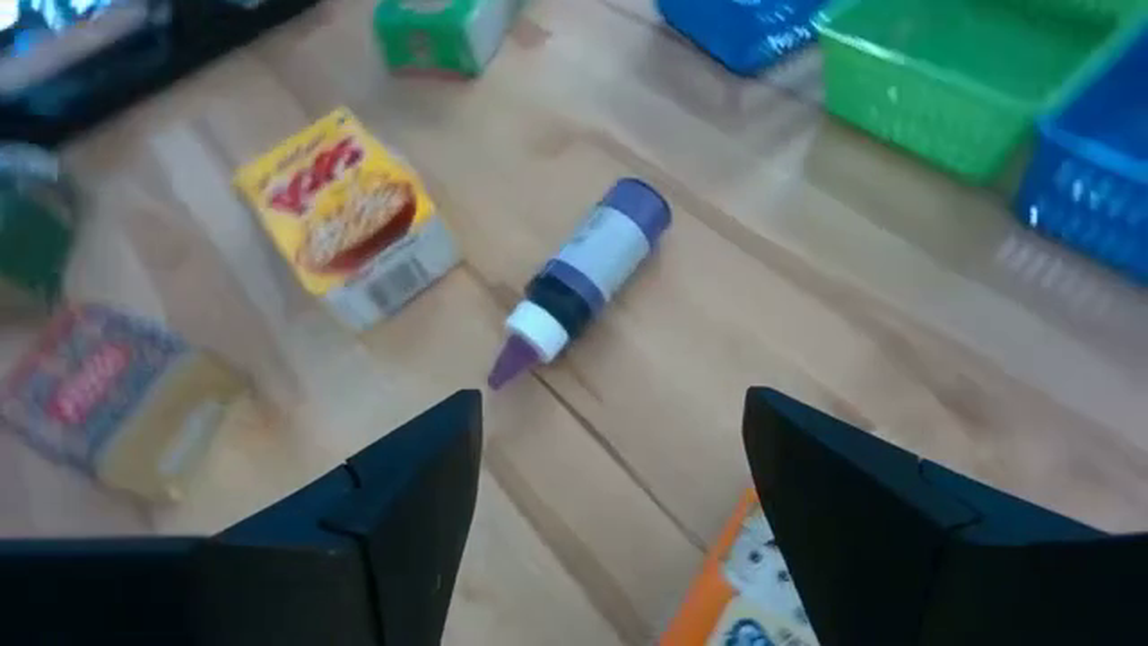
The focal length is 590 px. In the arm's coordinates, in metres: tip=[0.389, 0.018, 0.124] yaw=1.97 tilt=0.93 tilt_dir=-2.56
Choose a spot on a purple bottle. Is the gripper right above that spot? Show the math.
Purple bottle: pixel (587, 284)
Spot straight below the gripper: (682, 552)
Gap right in the image: about -0.029 m
Gap up in the image: about 0.108 m
Image right, in the arm's axes = (cos(yaw), sin(yaw)) = (cos(1.97), sin(1.97)) = (-0.389, 0.921)
Image up, in the arm's axes = (-sin(yaw), cos(yaw)) = (-0.921, -0.389)
Move = gap right * image right + gap up * image up = -0.029 * (-0.389, 0.921) + 0.108 * (-0.921, -0.389) = (-0.088, -0.069) m
Goal = tip + move = (0.389, 0.018) + (-0.088, -0.069) = (0.301, -0.051) m
Length of the move = sqrt((-0.088)^2 + (-0.069)^2) = 0.112 m
Lined up (within 0.02 m)? 0.112 >= 0.02, so no
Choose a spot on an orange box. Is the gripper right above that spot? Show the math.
Orange box: pixel (739, 589)
Spot straight below the gripper: (682, 552)
Gap right in the image: about 0.019 m
Gap up in the image: about -0.018 m
Image right, in the arm's axes = (cos(yaw), sin(yaw)) = (cos(1.97), sin(1.97)) = (-0.389, 0.921)
Image up, in the arm's axes = (-sin(yaw), cos(yaw)) = (-0.921, -0.389)
Move = gap right * image right + gap up * image up = 0.019 * (-0.389, 0.921) + (-0.018) * (-0.921, -0.389) = (0.009, 0.025) m
Goal = tip + move = (0.389, 0.018) + (0.009, 0.025) = (0.398, 0.043) m
Length of the move = sqrt(0.009^2 + 0.025^2) = 0.027 m
Lined up (within 0.02 m)? 0.027 >= 0.02, so no
